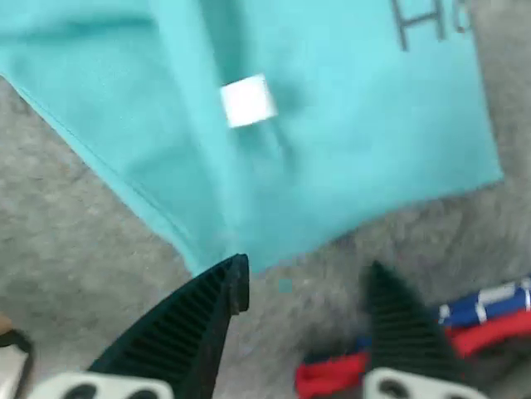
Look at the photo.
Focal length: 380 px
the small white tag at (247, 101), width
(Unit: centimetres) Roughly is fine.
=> 2
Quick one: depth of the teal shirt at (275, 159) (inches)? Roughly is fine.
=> 7
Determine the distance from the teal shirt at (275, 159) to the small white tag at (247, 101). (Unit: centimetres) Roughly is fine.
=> 3
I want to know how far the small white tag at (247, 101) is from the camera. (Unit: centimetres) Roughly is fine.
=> 17
